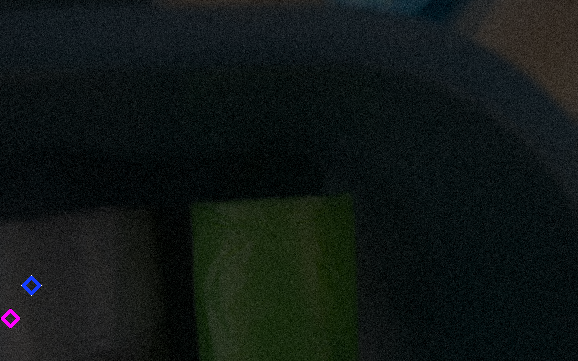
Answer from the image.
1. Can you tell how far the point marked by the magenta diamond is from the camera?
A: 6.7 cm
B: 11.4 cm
A: 6.7 cm
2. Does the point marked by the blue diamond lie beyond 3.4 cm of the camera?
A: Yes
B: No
A: Yes
